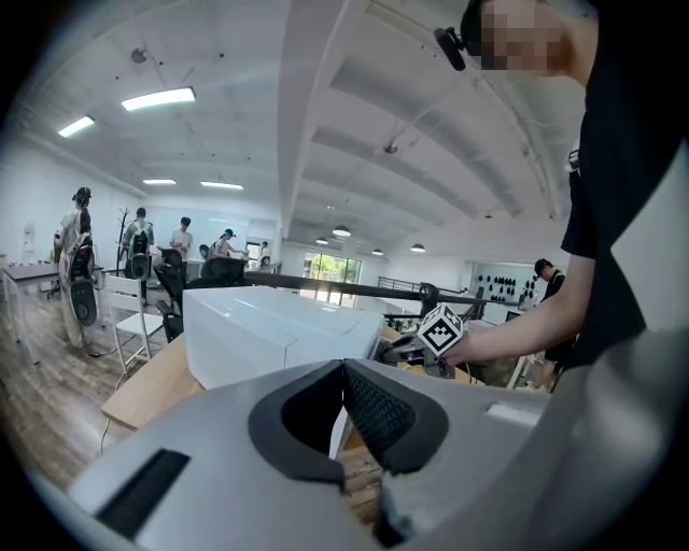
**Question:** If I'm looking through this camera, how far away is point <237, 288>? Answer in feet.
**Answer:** 1.6ft

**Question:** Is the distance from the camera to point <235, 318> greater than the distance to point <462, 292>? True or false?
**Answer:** False

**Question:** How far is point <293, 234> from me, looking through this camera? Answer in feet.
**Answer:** 20.5ft

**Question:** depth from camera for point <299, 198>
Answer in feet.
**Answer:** 17.8ft

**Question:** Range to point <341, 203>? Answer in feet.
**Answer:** 17.9ft

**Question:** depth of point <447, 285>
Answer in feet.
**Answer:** 18.4ft

